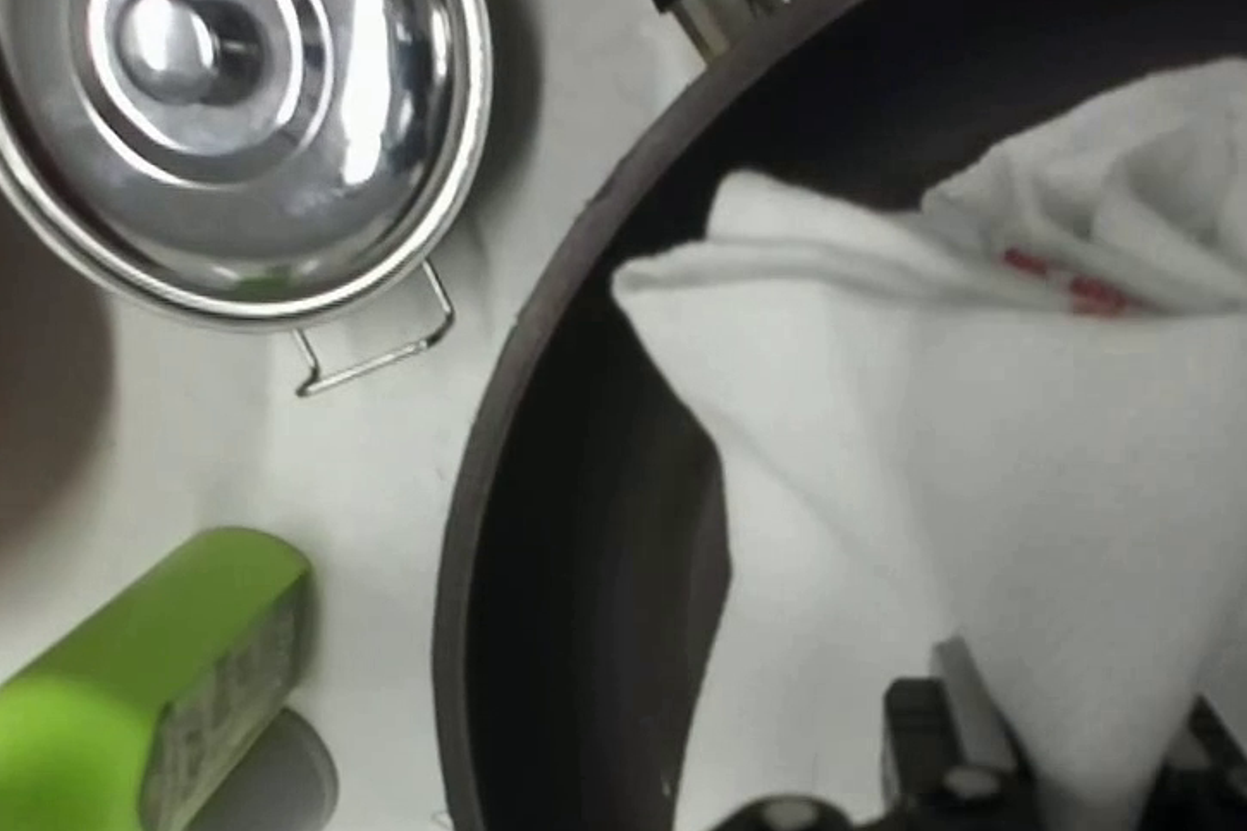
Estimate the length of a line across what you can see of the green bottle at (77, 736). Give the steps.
True size: about 4.2 cm
Edge pixels: (8, 679), (184, 825)
Size in the image = sqrt((184 - 8)^2 + (825 - 679)^2) = 229 px
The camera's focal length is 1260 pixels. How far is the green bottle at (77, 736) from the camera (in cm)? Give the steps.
Distance from the camera = focal length * true size / size in the image = 1260 * 4.2 / 229 = 23.1 cm
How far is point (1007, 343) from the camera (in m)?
0.142
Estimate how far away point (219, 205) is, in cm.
24.0
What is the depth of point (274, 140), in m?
0.238
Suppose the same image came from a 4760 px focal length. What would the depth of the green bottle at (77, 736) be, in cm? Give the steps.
Distance from the camera = focal length * true size / size in the image = 4760 * 4.2 / 229 = 87.3 cm
